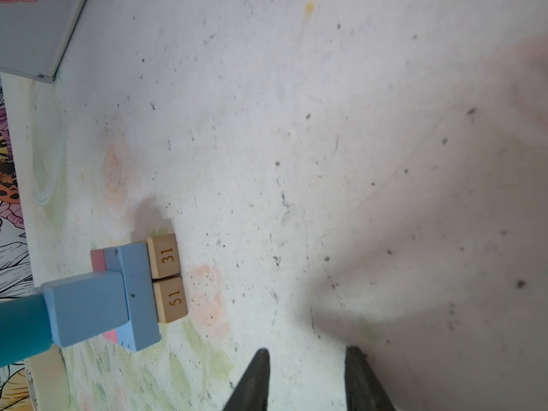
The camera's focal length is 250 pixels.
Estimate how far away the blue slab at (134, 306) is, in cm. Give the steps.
Actual size ≈ 5.9 cm
Opposite edges: (124, 245), (141, 349)
Apparent size = √((141 - 124)² + (349 - 245)²) = 105 px
Depth = focal length × actual size / apparent size = 250 × 5.9 / 105 = 14.0 cm
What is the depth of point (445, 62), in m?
0.070
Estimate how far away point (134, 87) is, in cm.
17.8
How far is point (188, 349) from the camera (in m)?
0.170
